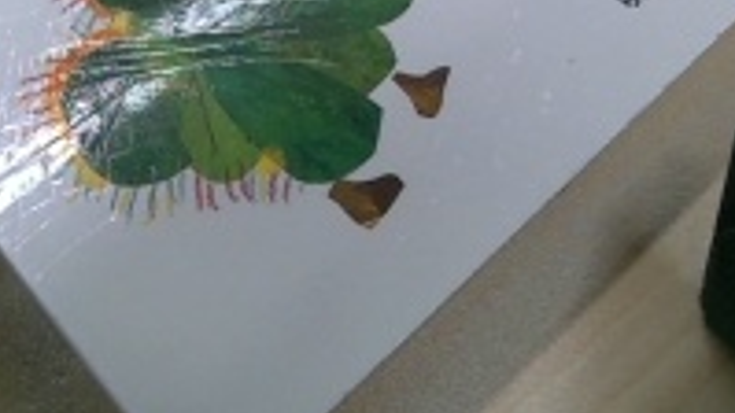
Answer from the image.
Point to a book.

(241,101)

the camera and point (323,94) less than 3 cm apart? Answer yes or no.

No.

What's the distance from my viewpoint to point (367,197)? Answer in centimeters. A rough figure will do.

8

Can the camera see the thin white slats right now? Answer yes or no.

No.

